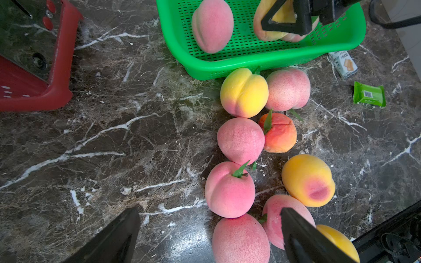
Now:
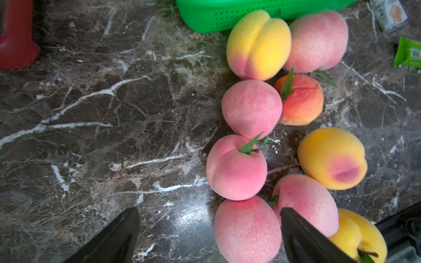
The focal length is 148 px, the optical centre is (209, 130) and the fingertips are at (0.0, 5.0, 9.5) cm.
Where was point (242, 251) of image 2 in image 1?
[237, 262]
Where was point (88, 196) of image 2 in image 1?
[100, 219]
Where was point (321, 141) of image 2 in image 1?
[298, 166]
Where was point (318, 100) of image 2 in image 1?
[291, 134]
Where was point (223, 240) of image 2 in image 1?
[220, 255]
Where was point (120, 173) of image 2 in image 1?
[130, 196]
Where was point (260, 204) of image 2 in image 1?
[251, 221]
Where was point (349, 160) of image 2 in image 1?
[319, 181]
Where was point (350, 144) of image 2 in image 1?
[319, 168]
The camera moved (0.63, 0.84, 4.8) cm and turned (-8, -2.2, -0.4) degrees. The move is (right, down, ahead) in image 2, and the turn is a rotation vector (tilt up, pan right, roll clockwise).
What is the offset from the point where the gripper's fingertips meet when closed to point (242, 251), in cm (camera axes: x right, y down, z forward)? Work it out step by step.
Same point in image 1: (237, 262)
Lens distortion: small
Corrected for the turn = (237, 262) rotated by (8, 2.2, 0.4) degrees = (239, 230)
Parallax in y = 230 - 251 = -21 px
Pixels from centre = 230 - 130 = 100 px
Depth = (focal length * move down - pixels from centre * move ahead) / parallax = (148 * 0.84 - 100 * 4.8) / (-21) = (124.32 - 480) / (-21) = -355.68 / (-21) = 16.9 cm
Right of the camera ≈ 3.9 cm
Down from the camera ≈ 12.9 cm
Offset = (right, down, depth) - fingertips = (3.9, 12.9, 16.9) - (0.0, 5.0, 9.5) = (3.9, 7.9, 7.4) cm
Between the fingers? no
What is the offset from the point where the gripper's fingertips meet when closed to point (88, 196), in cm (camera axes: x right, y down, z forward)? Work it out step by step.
Same point in image 1: (100, 219)
Lens distortion: small
Corrected for the turn = (100, 219) rotated by (8, 2.2, 0.4) degrees = (115, 190)
Parallax in x = 115 - 88 = 27 px
Pixels from centre = 115 - 209 = -94 px
Depth = (focal length * move right - pixels from centre * move ahead) / parallax = (148 * 0.63 - (-94) * 4.8) / 27 = (93.24 - (-451.2)) / 27 = 544.44 / 27 = 20.2 cm
Right of the camera ≈ -16.5 cm
Down from the camera ≈ 8.4 cm
Offset = (right, down, depth) - fingertips = (-16.5, 8.4, 20.2) - (0.0, 5.0, 9.5) = (-16.5, 3.4, 10.7) cm
Between the fingers? no
